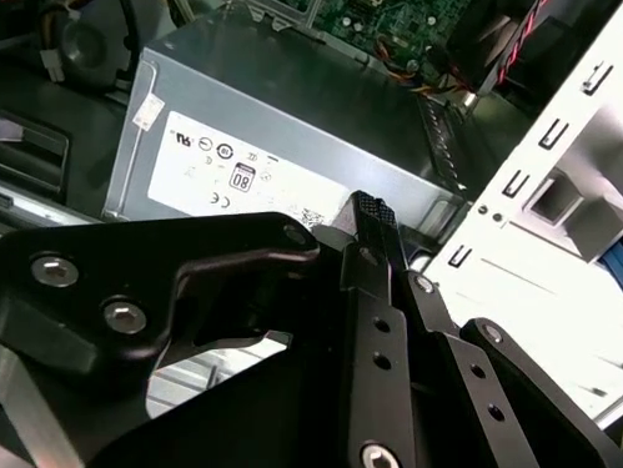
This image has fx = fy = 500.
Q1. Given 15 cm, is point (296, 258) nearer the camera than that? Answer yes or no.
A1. Yes

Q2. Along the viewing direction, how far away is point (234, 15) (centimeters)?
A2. 27.6 cm

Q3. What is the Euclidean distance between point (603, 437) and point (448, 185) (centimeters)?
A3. 13.3 cm

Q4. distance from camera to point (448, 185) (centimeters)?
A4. 20.9 cm

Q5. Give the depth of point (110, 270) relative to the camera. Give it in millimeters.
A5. 80 mm

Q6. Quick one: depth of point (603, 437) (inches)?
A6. 3.6 in

